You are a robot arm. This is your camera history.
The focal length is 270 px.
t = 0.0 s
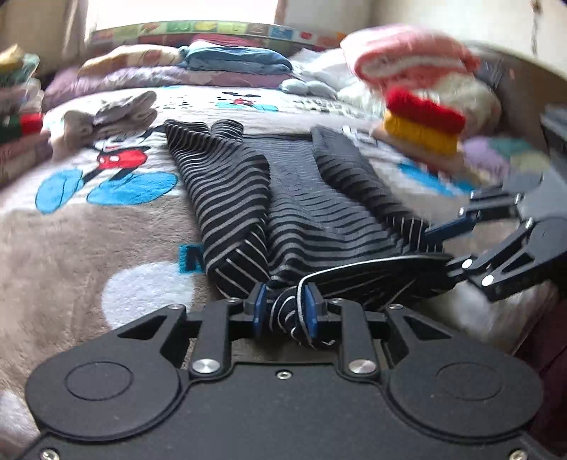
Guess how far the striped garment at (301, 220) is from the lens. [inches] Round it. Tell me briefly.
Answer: I'd say 9 inches.
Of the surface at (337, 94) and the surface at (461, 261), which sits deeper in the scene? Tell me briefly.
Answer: I'd go with the surface at (337, 94).
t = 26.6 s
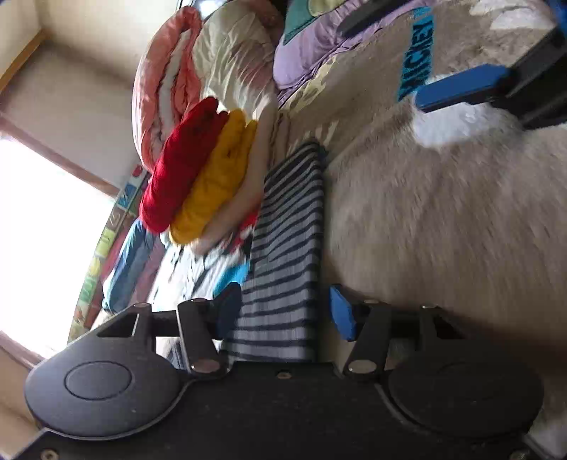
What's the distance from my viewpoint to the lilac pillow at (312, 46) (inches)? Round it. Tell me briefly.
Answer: I'd say 16 inches.
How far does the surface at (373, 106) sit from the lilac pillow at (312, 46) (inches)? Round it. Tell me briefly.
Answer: approx 12 inches
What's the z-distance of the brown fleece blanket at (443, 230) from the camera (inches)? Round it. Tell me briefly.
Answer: Maybe 4 inches.
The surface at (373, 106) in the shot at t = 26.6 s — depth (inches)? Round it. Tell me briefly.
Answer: It's roughly 8 inches from the lens.
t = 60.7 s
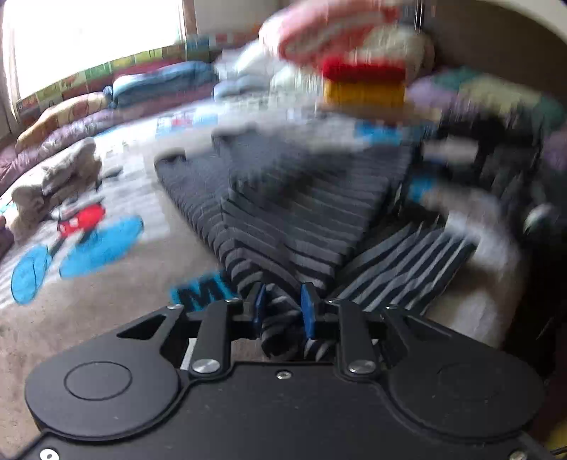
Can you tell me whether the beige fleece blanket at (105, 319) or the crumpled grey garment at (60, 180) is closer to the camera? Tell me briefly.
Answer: The beige fleece blanket.
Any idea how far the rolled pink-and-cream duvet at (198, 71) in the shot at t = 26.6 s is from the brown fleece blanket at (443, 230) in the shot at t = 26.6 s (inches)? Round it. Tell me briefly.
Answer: Around 30 inches, point to point.
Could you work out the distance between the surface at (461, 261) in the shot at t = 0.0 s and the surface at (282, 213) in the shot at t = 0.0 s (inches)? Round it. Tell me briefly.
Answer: 6 inches
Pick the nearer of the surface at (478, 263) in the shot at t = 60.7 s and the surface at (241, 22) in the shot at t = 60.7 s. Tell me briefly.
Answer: The surface at (478, 263) in the shot at t = 60.7 s.
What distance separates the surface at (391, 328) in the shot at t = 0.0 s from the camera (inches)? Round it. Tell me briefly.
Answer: 3 inches, roughly.
